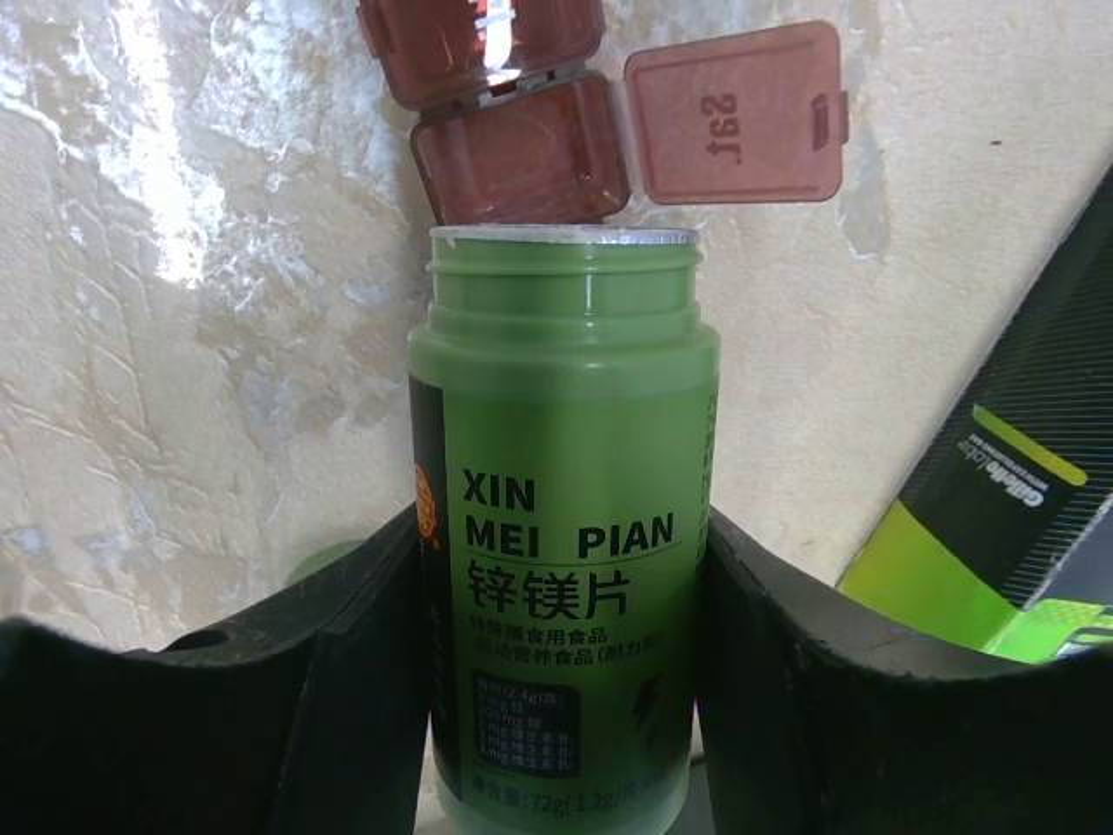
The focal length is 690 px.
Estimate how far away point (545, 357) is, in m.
0.09
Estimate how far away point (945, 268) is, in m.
0.19
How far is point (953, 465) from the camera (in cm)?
20.5
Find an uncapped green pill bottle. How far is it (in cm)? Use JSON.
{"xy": [566, 505], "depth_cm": 9.1}
